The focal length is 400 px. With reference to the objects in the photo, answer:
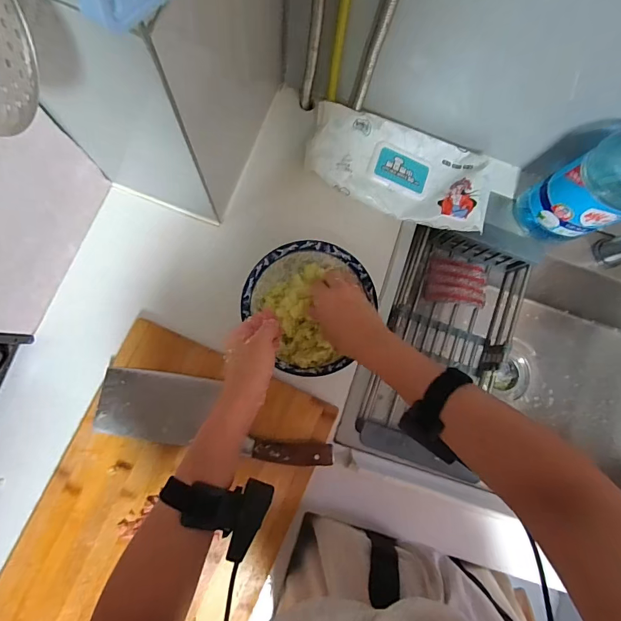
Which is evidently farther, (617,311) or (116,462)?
(617,311)

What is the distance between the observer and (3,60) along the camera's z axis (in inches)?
9.81

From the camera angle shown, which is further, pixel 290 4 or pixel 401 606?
pixel 290 4

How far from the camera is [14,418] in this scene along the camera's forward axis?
536mm

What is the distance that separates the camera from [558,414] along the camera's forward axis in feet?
2.666

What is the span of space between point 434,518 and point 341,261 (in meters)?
0.385

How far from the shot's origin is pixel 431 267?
0.681 m

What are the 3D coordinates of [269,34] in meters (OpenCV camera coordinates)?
(-0.056, -0.371, 0.533)

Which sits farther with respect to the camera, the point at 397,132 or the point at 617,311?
the point at 617,311

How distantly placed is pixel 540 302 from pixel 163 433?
77.8 cm

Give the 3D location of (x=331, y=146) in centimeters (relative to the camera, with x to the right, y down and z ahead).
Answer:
(3.0, -23.6, 57.2)

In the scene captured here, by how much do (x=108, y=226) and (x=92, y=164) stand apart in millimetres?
89

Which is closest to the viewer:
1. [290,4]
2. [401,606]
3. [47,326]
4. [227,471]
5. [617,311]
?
[401,606]

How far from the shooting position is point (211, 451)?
37.3cm

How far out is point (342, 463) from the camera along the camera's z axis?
0.563 m

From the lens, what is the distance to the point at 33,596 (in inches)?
19.45

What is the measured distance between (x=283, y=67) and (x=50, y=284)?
1.483 feet

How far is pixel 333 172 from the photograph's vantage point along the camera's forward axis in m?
0.566

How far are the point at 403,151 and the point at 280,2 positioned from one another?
0.812 feet

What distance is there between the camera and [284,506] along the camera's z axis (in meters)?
0.516

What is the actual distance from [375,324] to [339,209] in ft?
0.805

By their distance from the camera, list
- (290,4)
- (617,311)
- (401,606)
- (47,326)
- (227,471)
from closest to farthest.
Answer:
(401,606), (227,471), (290,4), (47,326), (617,311)

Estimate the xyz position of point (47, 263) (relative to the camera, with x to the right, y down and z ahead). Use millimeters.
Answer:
(-338, -60, 510)
